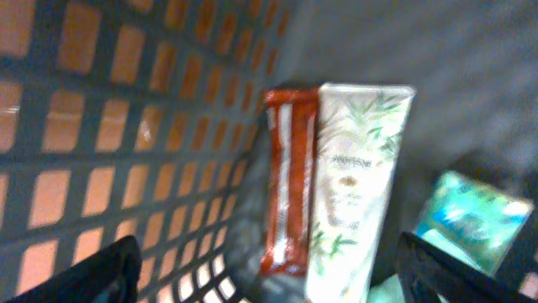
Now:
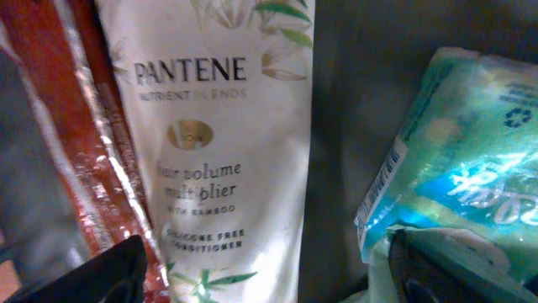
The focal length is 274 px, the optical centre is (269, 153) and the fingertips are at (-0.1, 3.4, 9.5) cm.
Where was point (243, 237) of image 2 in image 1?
[358, 225]
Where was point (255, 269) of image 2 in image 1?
[359, 240]
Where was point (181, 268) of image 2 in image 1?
[329, 234]
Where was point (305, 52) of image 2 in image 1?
[392, 162]
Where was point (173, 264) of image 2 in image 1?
[326, 232]
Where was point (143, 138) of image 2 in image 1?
[325, 180]
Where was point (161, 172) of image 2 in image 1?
[332, 193]
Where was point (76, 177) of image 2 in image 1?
[286, 192]
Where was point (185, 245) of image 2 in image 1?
[332, 223]
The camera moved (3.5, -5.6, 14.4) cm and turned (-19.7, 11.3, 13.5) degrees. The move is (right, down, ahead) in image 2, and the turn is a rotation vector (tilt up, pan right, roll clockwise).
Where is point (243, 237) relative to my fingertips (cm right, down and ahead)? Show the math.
Match in image 1: (358, 225)
Lens distortion: small
Corrected for the turn = (358, 225) rotated by (19.7, -11.3, -13.5) degrees = (303, 114)
Parallax in y = 114 - 237 = -123 px
Pixels from centre = 114 - 153 = -39 px
Depth = (focal length × move down - pixels from centre × move ahead) / parallax = (274 × (-5.6) - (-39) × 14.4) / (-123) = (-1534.4 - (-561.6)) / (-123) = -972.8 / (-123) = 7.9 cm
Right of the camera = (x - centre x) × depth / focal length = (243 - 269) × 7.9 / 274 = -0.7 cm
Down from the camera = (y - centre y) × depth / focal length = (237 - 153) × 7.9 / 274 = 2.4 cm
From the fingertips = (right, down, depth) - fingertips = (-0.7, 2.4, 7.9) - (-0.1, 3.4, 9.5) = (-0.6, -1.0, -1.6) cm
Between the fingers? maybe
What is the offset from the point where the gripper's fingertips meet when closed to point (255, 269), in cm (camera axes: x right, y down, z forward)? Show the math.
Match in image 1: (359, 240)
Lens distortion: small
Corrected for the turn = (359, 240) rotated by (19.7, -11.3, -13.5) degrees = (306, 127)
Parallax in y = 127 - 269 = -142 px
Pixels from centre = 127 - 153 = -26 px
Depth = (focal length × move down - pixels from centre × move ahead) / parallax = (274 × (-5.6) - (-26) × 14.4) / (-142) = (-1534.4 - (-374.4)) / (-142) = -1160 / (-142) = 8.2 cm
Right of the camera = (x - centre x) × depth / focal length = (255 - 269) × 8.2 / 274 = -0.4 cm
Down from the camera = (y - centre y) × depth / focal length = (269 - 153) × 8.2 / 274 = 3.5 cm
From the fingertips = (right, down, depth) - fingertips = (-0.4, 3.5, 8.2) - (-0.1, 3.4, 9.5) = (-0.3, 0.1, -1.3) cm
Between the fingers? yes
